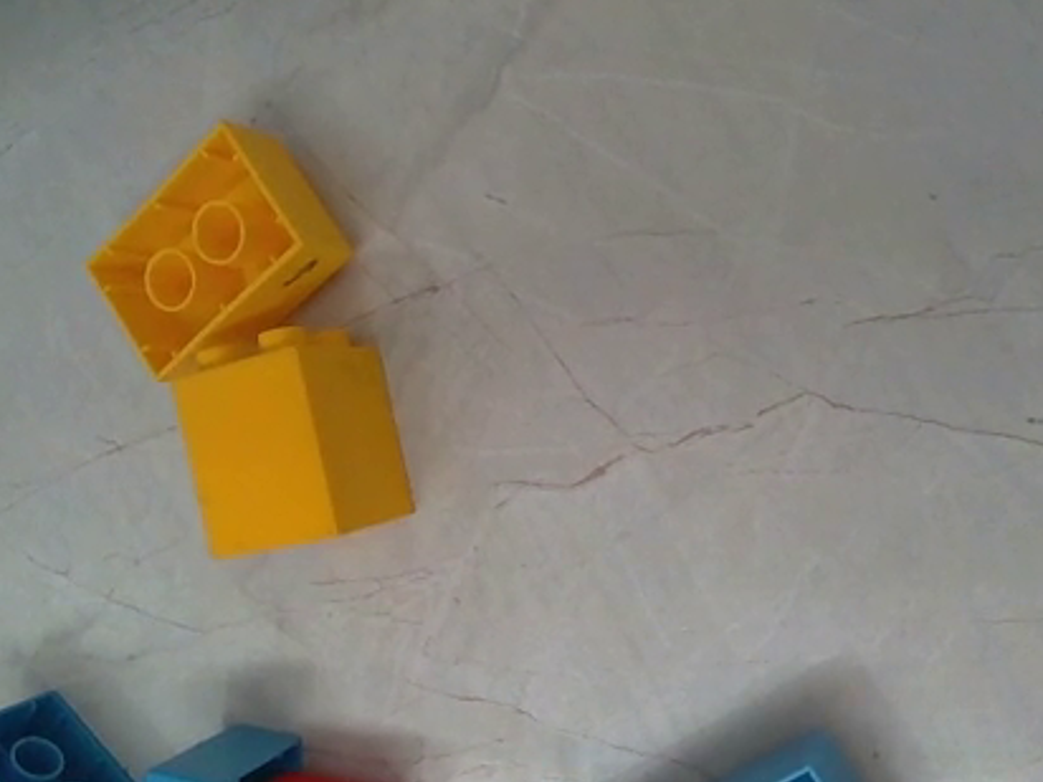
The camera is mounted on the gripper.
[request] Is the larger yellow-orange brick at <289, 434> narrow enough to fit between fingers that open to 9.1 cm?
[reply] Yes.
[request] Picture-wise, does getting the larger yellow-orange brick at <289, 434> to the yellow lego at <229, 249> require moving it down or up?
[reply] Up.
